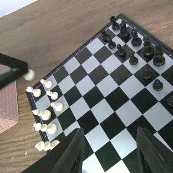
If you want to line up with the pink-sided tin @ (x=3, y=105), is it a left or a right move?

I'm going with left.

Shift the hand to face the black chessmen @ (x=148, y=54): how much over and up or down?

Jog 2.6 inches to the right and 0.8 inches up.

I need the approach-axis distance from the fingertips to the black chessmen @ (x=148, y=54).

About 6.8 inches, forward only.

